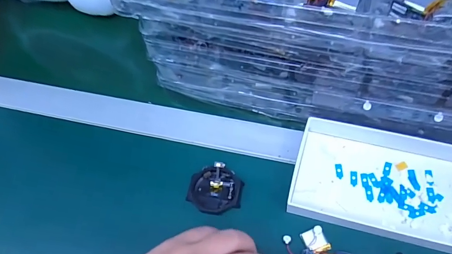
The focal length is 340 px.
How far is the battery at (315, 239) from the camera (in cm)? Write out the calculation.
Edge pixels: (309, 229), (322, 252)
Actual size ≈ 2.5 cm
Apparent size = √((322 - 309)² + (252 - 229)²) = 26 px
Depth = focal length × actual size / apparent size = 340 × 2.5 / 26 = 32.7 cm
